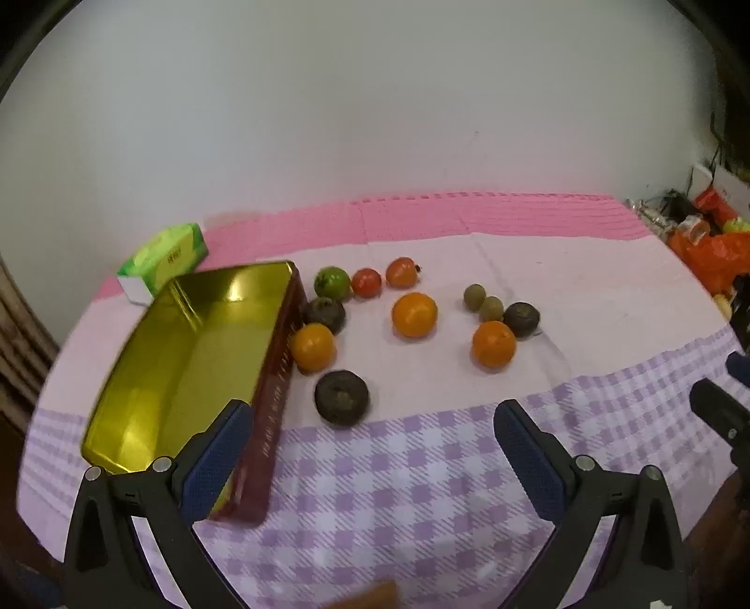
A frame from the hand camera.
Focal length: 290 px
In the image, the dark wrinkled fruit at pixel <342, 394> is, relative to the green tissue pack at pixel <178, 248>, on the right.
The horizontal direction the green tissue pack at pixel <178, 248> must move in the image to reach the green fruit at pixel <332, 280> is right.
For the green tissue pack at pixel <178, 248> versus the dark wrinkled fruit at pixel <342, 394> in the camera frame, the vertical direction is up.
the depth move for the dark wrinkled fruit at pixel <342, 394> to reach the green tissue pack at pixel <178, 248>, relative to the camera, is farther
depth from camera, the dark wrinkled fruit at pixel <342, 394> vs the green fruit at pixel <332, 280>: closer
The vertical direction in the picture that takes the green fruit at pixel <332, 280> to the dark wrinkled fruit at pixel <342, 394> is down.
